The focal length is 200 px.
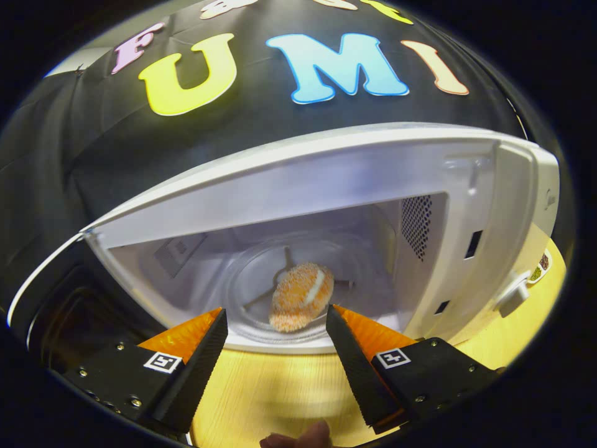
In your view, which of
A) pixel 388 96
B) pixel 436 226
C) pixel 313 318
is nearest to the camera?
pixel 436 226

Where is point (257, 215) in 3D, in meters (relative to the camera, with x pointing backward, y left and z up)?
(-0.088, 0.018, 0.004)

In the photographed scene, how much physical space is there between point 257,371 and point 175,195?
0.788 feet

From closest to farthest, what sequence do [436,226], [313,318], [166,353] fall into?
1. [166,353]
2. [436,226]
3. [313,318]

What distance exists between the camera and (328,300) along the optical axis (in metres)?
0.209

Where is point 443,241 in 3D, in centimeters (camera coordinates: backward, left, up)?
(-9.9, -9.1, -1.1)

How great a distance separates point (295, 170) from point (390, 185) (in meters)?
0.040

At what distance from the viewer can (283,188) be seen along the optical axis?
3.14 inches

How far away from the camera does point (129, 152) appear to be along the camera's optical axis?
1.541ft

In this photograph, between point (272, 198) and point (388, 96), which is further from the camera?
point (388, 96)

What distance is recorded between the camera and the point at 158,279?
0.585 ft

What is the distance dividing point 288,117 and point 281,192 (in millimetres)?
508

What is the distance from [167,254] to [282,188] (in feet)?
0.695

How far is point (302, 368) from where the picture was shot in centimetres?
17.4

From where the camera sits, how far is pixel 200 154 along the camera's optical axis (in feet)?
1.710

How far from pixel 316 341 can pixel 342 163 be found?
198mm

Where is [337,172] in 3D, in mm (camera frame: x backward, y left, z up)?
(-75, -16, 23)

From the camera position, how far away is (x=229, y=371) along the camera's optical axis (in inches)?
6.90

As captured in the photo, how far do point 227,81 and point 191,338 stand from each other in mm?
625

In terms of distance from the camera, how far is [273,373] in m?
0.171

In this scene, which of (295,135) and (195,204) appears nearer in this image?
(195,204)

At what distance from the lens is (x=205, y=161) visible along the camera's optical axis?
532 millimetres

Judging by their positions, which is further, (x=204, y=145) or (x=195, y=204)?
(x=204, y=145)
